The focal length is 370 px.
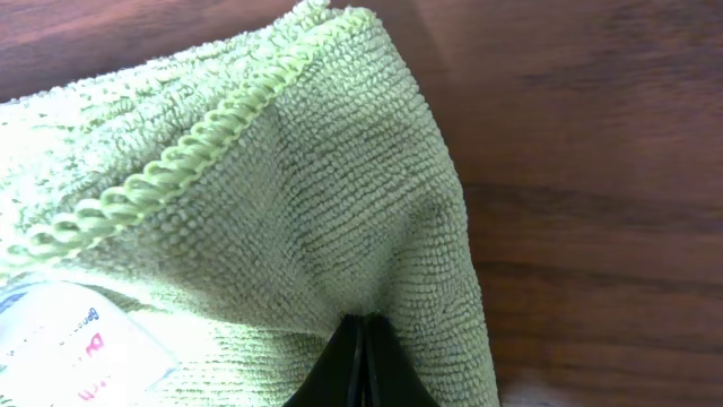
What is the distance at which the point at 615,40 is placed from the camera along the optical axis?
80 millimetres

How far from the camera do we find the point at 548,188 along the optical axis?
86 mm

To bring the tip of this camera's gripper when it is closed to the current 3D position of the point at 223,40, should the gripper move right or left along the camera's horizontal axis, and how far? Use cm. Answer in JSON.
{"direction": "left", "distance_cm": 4.0}

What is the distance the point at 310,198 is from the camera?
0.282 ft

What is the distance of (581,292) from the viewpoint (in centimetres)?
8.5

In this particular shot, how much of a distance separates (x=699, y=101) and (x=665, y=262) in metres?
0.035

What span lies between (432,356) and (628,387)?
46 millimetres

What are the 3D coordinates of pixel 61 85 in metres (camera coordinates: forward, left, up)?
(0.124, 0.103, 0.041)

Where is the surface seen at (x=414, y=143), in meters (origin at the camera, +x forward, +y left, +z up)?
(0.085, -0.012, 0.014)

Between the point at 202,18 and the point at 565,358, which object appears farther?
the point at 202,18

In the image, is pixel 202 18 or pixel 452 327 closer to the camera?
pixel 452 327

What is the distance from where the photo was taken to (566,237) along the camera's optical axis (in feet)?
0.280

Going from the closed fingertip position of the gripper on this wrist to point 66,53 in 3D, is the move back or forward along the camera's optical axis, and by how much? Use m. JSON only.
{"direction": "forward", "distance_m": 0.027}

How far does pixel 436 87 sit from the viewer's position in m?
0.091

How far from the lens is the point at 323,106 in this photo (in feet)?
0.281

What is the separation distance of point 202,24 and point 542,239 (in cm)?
11.1

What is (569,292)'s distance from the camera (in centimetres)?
8.6

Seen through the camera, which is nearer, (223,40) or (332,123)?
(332,123)

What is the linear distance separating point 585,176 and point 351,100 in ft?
0.186

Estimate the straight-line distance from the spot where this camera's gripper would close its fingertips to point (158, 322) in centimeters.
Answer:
6.2

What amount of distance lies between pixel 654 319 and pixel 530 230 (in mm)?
33

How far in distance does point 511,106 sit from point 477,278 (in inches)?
1.67

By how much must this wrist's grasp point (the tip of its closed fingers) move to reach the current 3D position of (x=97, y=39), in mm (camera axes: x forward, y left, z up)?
(23, 86, 88)

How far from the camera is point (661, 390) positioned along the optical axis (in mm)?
82

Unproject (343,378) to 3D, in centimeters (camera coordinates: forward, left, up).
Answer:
(6.2, 0.3, -3.0)
